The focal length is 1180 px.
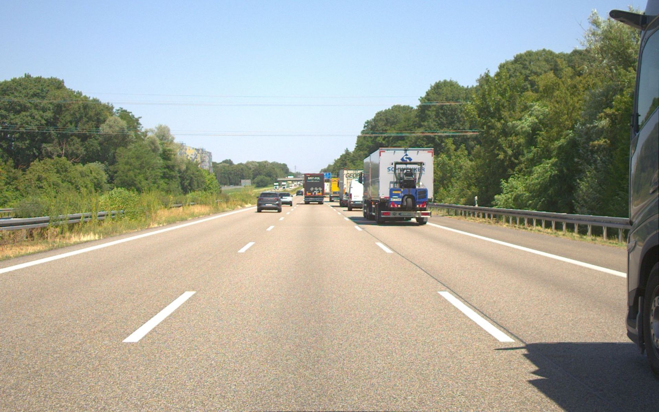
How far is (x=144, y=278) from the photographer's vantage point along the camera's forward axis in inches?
814

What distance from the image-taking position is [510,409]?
27.4 ft

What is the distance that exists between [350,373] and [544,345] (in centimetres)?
266

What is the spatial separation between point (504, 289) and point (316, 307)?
13.5ft

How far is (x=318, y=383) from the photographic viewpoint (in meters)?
9.45

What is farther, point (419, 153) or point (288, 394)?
point (419, 153)

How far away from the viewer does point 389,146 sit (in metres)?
53.7

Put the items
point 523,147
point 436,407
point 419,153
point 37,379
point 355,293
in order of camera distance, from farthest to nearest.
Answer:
point 523,147 > point 419,153 > point 355,293 > point 37,379 > point 436,407

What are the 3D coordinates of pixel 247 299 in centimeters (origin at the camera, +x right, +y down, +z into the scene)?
(-113, 137, 1673)

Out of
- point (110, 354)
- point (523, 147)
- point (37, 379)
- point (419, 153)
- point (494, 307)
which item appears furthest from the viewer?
point (523, 147)

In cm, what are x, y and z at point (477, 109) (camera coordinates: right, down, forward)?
(958, -585, 7518)

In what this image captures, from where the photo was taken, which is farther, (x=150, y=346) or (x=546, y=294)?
(x=546, y=294)

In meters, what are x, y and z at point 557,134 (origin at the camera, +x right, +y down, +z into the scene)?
(12.01, -3.47, 61.35)

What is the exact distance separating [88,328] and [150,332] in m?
0.83

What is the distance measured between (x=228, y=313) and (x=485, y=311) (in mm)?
3353

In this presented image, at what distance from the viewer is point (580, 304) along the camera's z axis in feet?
53.8

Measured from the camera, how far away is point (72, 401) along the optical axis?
339 inches

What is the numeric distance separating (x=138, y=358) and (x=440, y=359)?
276 centimetres

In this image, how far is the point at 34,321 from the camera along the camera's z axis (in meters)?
13.8

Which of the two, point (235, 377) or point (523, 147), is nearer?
point (235, 377)

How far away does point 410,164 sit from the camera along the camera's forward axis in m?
54.0

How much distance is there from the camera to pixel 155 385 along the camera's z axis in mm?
9288

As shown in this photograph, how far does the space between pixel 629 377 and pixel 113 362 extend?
14.7ft
